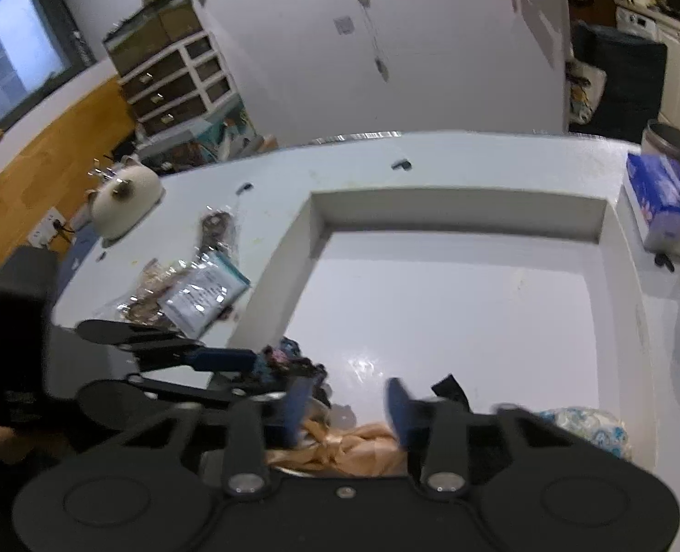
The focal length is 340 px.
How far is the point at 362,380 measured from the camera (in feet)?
0.88

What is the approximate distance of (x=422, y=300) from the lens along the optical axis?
0.986 feet

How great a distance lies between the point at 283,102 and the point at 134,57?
2.025 feet

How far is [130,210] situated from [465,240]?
2.047ft

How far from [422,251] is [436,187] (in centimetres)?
6.6

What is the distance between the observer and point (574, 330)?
233mm

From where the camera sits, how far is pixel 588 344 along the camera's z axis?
0.722ft

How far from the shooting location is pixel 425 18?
788 mm

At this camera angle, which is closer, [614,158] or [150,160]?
[614,158]

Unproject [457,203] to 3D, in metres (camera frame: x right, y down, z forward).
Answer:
(0.118, -0.074, 0.326)

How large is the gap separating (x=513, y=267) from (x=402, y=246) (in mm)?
116

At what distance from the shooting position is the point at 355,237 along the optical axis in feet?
1.25

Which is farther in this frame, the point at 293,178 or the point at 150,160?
the point at 150,160

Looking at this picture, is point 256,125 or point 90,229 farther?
point 256,125

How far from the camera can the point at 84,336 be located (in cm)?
17.9

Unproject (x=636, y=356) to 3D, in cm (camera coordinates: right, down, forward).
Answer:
(21.7, 5.4, 17.4)

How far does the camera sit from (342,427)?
0.25m
